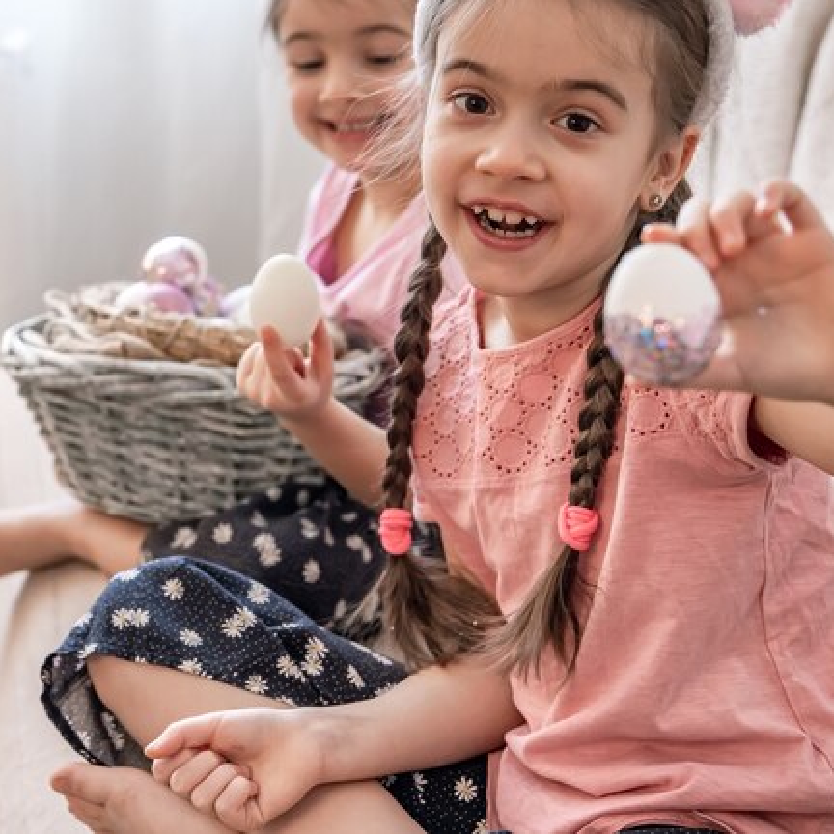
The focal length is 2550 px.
The z-distance from the camera to the decorated egg with glitter located at (x=661, y=313) is 3.5 feet.
The straight-line distance between the decorated egg with glitter located at (x=661, y=313) and pixel (x=680, y=91) is 0.8 feet.
When pixel (x=784, y=317) and pixel (x=680, y=91) are compared by distance to the camera, the closer is pixel (x=784, y=317).
Along the camera's viewing axis, pixel (x=643, y=114) is 4.2 feet out.
The depth of pixel (x=726, y=620) is 4.2 feet.
Straight-line distance, pixel (x=643, y=114) to pixel (x=726, y=620): 0.8 feet.
